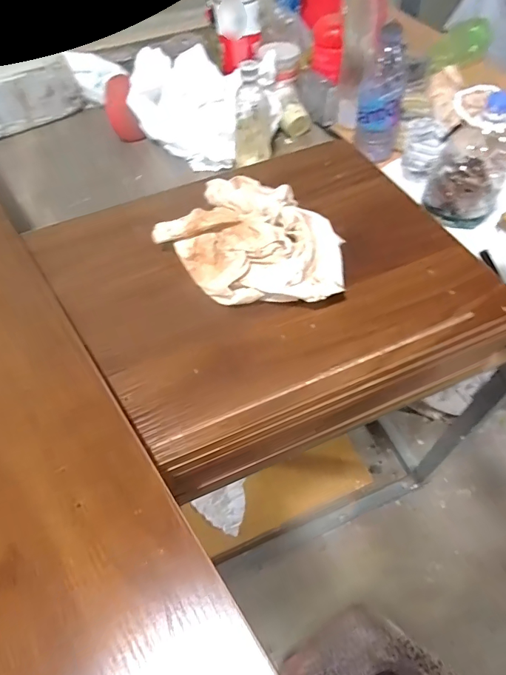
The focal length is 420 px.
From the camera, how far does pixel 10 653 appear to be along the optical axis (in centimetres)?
25.5

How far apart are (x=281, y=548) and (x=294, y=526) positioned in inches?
2.73

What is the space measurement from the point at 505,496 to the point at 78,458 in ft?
4.133

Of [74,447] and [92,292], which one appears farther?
[92,292]

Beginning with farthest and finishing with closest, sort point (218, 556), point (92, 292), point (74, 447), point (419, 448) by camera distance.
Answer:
point (419, 448)
point (218, 556)
point (92, 292)
point (74, 447)

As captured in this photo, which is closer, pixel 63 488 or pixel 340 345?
pixel 63 488

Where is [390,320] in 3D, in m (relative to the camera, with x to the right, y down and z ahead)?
(0.135, -0.016, 0.406)

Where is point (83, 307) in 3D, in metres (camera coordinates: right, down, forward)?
(-0.180, -0.032, 0.441)

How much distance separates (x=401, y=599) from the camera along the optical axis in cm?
110.6

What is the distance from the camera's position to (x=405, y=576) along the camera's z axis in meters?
1.123

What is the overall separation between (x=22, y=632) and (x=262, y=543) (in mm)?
980

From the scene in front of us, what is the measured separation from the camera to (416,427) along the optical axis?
1297 millimetres

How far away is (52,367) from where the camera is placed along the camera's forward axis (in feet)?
1.221

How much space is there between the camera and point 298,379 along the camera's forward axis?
376 mm

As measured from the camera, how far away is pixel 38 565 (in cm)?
28.2

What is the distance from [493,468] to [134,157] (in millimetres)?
1250

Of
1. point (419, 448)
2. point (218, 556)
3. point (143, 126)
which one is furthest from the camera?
point (419, 448)

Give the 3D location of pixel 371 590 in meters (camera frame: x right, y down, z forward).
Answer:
(0.320, 0.682, 1.124)

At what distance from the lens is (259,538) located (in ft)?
3.831

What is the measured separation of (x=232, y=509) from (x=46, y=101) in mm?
1092

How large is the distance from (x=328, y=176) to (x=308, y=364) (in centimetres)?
31.2

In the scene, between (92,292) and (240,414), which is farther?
(92,292)

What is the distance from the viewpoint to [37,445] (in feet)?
1.092
